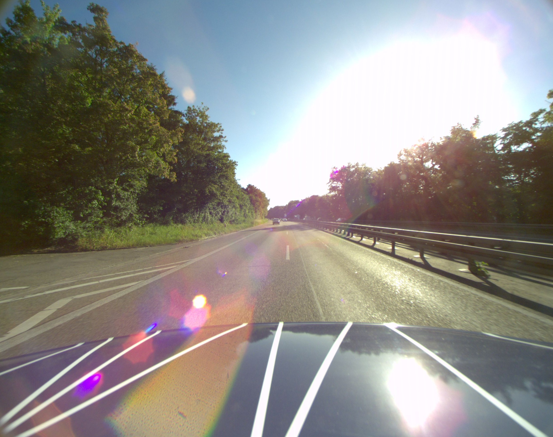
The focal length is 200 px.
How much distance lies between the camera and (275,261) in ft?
26.3

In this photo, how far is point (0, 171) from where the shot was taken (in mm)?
8831

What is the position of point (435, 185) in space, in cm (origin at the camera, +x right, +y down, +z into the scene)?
(2135, -441, 2673)

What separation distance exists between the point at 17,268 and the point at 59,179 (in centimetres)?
388

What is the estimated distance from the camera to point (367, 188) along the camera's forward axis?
47644 millimetres

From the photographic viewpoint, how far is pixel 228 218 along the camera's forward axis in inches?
1396

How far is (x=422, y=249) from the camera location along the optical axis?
21.7 feet

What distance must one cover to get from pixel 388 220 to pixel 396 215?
1.80 metres

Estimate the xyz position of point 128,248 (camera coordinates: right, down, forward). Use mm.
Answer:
(-8206, 1693, 11491)

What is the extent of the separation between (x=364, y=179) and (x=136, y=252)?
2179 inches

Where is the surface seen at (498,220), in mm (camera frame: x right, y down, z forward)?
(23182, 271, 20704)

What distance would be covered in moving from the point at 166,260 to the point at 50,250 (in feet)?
17.5

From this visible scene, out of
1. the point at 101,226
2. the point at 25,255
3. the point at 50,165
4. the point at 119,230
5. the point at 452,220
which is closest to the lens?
the point at 25,255

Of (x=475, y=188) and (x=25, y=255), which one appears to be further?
(x=475, y=188)

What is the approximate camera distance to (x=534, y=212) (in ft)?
56.7

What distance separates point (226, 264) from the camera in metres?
7.79

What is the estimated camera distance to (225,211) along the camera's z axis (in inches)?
1408

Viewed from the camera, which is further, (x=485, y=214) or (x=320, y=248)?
(x=485, y=214)

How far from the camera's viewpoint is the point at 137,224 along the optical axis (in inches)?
537

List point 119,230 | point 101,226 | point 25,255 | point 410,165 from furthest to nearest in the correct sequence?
point 410,165, point 119,230, point 101,226, point 25,255

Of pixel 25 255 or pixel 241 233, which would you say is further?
pixel 241 233

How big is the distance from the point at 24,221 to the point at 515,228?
30.8 meters

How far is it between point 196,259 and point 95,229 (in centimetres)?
731
